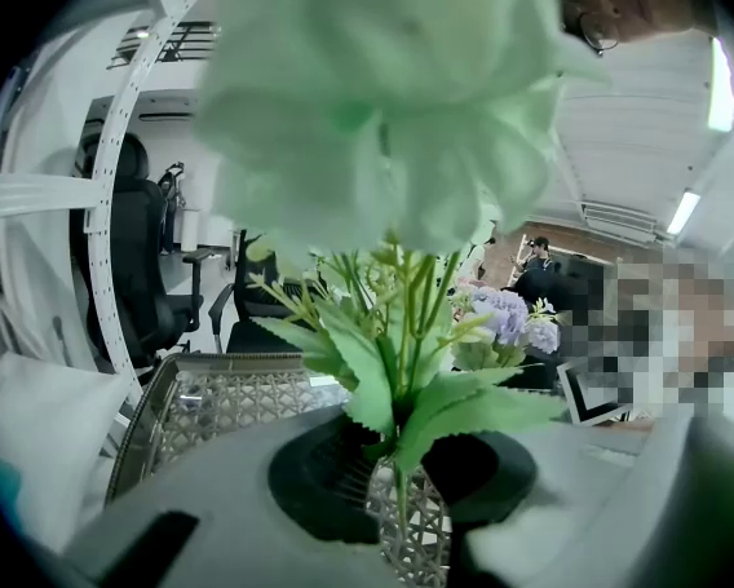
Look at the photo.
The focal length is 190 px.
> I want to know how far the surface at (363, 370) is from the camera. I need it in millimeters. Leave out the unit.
91
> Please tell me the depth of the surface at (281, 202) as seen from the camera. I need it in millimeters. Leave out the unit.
61
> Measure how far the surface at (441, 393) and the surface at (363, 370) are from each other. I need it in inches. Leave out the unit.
1.5
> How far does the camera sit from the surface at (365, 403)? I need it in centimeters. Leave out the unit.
8.6
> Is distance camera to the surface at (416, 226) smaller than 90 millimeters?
Yes
